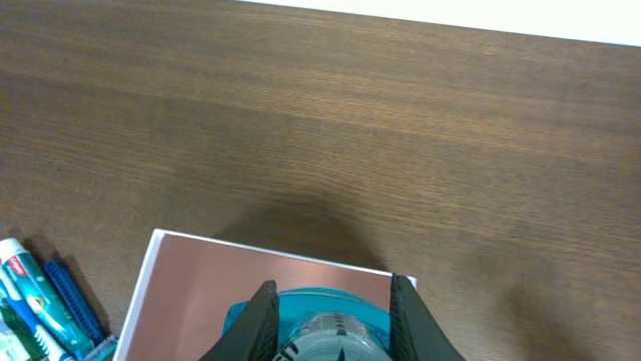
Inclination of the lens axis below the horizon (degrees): 73 deg
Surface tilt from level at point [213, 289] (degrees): 1 deg
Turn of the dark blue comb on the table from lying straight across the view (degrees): 48 deg
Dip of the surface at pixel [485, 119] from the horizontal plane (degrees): 0 deg
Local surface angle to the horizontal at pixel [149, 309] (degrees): 88 deg
